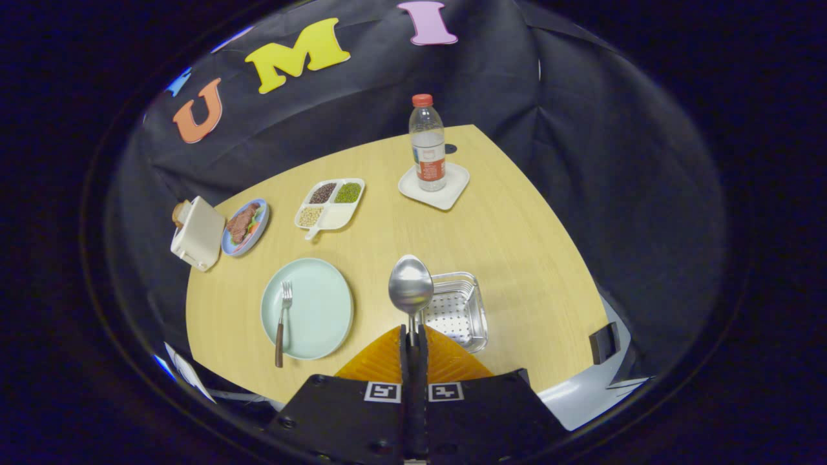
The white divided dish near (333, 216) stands two centimetres high.
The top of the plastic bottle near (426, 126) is twenty-three centimetres above the table.
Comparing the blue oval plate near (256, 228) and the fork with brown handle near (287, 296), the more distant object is the blue oval plate.
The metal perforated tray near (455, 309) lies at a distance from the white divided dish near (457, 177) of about thirty-two centimetres.
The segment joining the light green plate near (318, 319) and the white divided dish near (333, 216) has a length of twenty-five centimetres.
